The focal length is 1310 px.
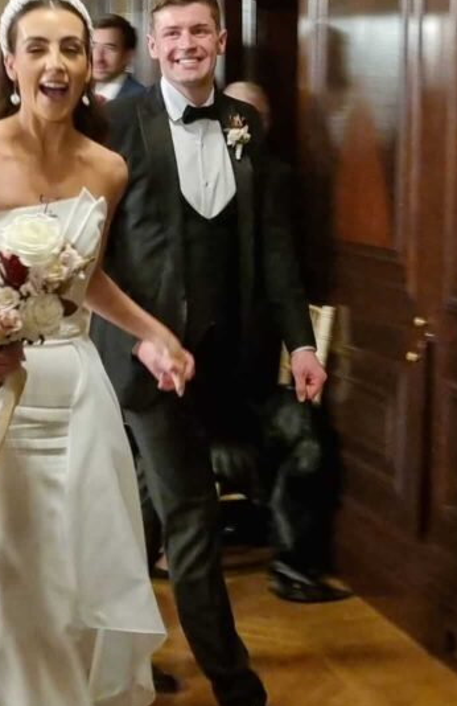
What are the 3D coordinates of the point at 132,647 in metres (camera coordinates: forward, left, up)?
(2.81, 0.21, -0.64)

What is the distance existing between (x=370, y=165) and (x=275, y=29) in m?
1.40

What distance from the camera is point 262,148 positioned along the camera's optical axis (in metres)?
3.33

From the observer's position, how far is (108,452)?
2.54 meters

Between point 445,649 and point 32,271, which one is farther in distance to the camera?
point 445,649

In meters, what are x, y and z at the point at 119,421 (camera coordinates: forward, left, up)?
(2.59, 0.22, -0.13)

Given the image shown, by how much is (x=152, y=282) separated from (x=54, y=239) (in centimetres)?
87

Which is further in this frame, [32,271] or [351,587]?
[351,587]

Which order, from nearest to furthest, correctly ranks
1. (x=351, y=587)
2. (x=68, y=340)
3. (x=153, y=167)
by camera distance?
1. (x=68, y=340)
2. (x=153, y=167)
3. (x=351, y=587)

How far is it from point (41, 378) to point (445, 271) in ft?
4.44

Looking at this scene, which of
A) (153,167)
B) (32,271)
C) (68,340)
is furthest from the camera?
(153,167)

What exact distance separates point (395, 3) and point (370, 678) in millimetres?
1799

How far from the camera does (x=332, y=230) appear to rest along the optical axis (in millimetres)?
4072

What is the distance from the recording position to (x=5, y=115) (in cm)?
255

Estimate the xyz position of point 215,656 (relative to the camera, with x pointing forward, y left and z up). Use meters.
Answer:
(2.89, 0.03, -0.67)

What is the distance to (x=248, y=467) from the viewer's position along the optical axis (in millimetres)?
4182

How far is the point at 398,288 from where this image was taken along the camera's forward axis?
3.67 m

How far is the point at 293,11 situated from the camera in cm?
503

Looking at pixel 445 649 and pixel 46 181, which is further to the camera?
pixel 445 649

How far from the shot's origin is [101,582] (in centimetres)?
252

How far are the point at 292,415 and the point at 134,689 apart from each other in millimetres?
1405

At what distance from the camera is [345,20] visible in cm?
392

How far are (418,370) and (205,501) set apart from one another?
35.9 inches
